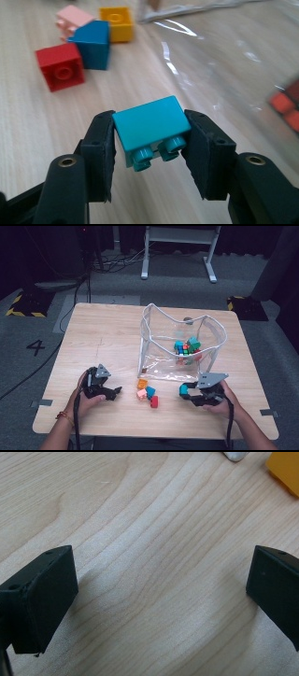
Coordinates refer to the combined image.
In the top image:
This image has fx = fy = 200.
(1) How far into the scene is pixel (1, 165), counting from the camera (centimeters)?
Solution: around 13.4 centimeters
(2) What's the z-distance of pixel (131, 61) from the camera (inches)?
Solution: around 7.9 inches
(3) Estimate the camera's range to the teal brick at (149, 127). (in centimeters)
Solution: around 8.1 centimeters
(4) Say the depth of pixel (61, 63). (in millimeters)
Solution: around 151 millimeters
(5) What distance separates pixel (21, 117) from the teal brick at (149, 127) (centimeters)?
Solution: around 12.7 centimeters
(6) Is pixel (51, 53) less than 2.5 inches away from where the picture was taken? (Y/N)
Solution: N
